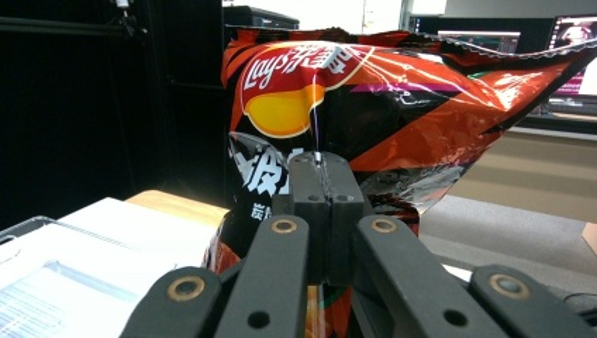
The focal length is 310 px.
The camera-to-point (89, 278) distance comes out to 0.43 metres.
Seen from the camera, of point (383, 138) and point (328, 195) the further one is point (383, 138).
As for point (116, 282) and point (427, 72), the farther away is point (116, 282).
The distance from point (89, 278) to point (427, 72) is 0.50 metres.
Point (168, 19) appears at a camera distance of 1.36 metres.
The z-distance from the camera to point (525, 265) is 1.54 metres.
